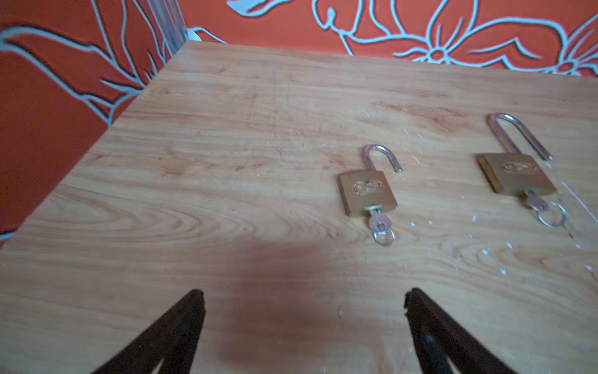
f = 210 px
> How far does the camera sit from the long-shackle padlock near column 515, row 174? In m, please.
0.224
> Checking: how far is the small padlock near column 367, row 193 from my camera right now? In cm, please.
20.5
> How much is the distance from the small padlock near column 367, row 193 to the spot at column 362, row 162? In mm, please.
54
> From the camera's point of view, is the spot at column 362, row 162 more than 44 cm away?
nope
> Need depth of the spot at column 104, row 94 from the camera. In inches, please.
12.0
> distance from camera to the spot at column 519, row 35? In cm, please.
36.3
